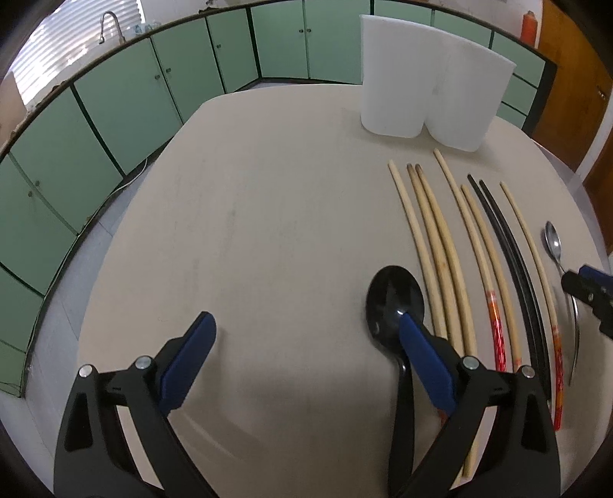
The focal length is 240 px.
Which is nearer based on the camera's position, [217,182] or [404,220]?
[404,220]

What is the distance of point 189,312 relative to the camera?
5.10 inches

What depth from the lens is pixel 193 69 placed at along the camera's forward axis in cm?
100.4

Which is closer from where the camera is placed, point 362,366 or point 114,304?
point 362,366

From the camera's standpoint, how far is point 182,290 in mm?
138

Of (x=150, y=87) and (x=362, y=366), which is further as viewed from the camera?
(x=150, y=87)

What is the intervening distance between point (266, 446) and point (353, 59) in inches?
70.97

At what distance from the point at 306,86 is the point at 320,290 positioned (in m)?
0.312

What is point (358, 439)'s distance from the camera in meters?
0.088

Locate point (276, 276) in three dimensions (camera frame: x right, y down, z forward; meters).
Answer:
(-0.019, 0.015, 0.139)

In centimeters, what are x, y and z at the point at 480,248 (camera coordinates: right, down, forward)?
(12.1, -0.2, 13.3)

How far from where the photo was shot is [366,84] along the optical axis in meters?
0.172

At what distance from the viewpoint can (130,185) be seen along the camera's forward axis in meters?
1.030

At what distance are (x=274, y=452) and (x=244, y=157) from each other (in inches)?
8.95

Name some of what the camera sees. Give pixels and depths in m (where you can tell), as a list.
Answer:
- sink tap (117, 23)
- chopsticks (452, 261): 0.131 m
- black spoon (394, 302): 0.112 m

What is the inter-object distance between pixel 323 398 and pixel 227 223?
5.16 inches

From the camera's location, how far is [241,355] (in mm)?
116

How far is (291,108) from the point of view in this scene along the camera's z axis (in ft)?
0.822
